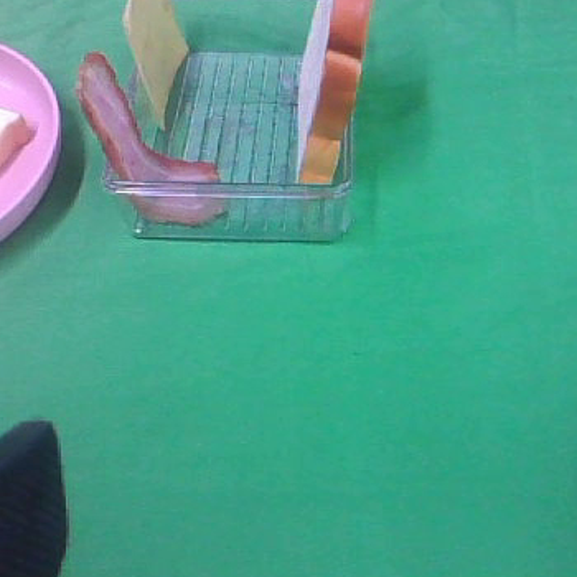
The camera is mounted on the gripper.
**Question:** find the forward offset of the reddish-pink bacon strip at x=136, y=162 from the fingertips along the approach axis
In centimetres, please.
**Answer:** 33.5 centimetres

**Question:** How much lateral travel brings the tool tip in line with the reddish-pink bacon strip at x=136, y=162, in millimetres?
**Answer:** left by 91 millimetres

